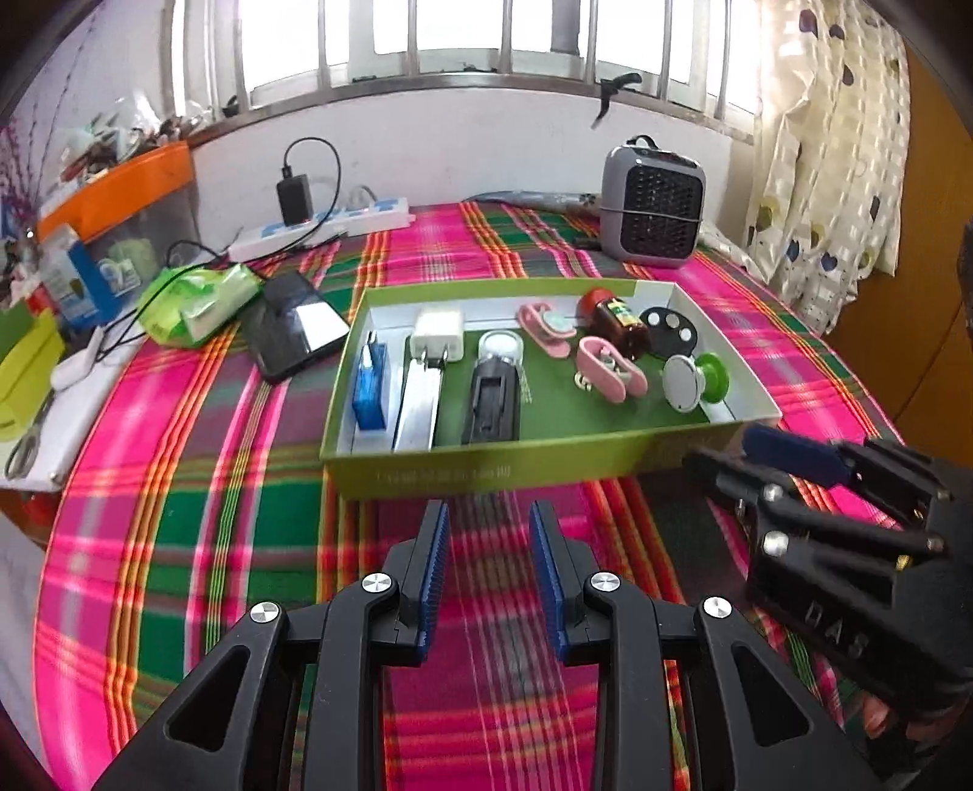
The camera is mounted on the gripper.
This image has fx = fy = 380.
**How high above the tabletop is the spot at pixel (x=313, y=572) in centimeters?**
about 0 cm

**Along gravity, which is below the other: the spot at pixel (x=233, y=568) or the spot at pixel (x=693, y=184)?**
the spot at pixel (x=233, y=568)

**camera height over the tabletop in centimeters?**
about 15 cm

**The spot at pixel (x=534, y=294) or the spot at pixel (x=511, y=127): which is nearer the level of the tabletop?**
the spot at pixel (x=534, y=294)

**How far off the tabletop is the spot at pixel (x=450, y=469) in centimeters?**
about 2 cm

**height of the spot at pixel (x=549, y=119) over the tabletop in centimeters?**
about 14 cm

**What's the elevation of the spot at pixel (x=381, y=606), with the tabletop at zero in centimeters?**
about 7 cm

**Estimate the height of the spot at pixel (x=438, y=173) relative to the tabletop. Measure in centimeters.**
about 5 cm

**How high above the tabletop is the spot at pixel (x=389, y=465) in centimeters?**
about 3 cm

